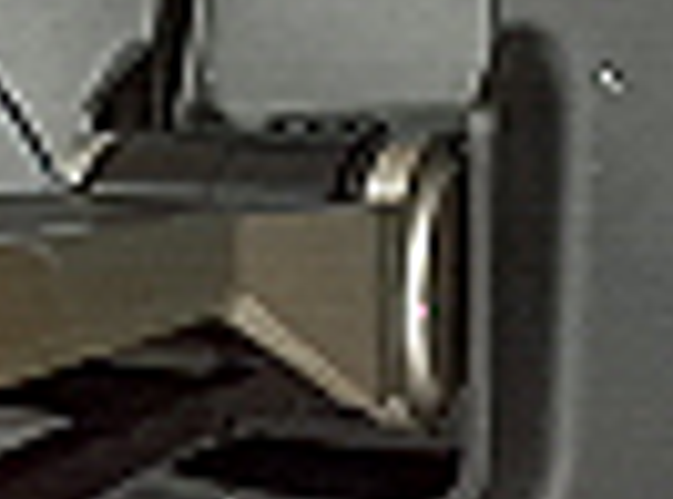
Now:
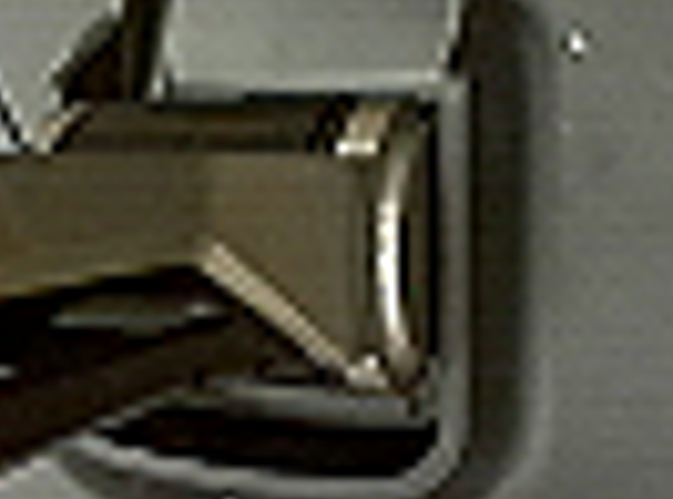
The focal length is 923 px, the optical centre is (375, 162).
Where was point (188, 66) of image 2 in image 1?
[220, 87]
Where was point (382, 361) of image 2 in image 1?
[405, 399]
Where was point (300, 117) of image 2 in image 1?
[331, 150]
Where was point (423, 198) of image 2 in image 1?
[452, 231]
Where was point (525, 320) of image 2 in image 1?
[552, 357]
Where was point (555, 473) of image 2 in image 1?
out of view
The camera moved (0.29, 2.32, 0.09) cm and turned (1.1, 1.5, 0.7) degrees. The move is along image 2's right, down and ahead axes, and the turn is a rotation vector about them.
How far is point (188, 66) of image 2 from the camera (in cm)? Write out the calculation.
Match in image 1: (220, 87)
Lens distortion: small
Corrected for the turn = (220, 87) rotated by (-1.1, -1.5, -0.7) degrees = (194, 107)
Shift in y = 107 - 66 = 41 px
Pixels from centre = 107 - 162 = -55 px
Depth = (focal length * move down - pixels from centre * move ahead) / shift = (923 * 2.32 - (-55) * 0.09) / 41 = (2141.36 - (-4.95)) / 41 = 2146.31 / 41 = 52.3 cm
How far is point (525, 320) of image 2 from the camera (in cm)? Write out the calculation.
Match in image 1: (552, 357)
Lens distortion: small
Corrected for the turn = (552, 357) rotated by (-1.1, -1.5, -0.7) degrees = (530, 373)
Shift in y = 373 - 320 = 53 px
Pixels from centre = 373 - 162 = 211 px
Depth = (focal length * move down - pixels from centre * move ahead) / shift = (923 * 2.32 - 211 * 0.09) / 53 = (2141.36 - 18.99) / 53 = 2122.37 / 53 = 40.0 cm
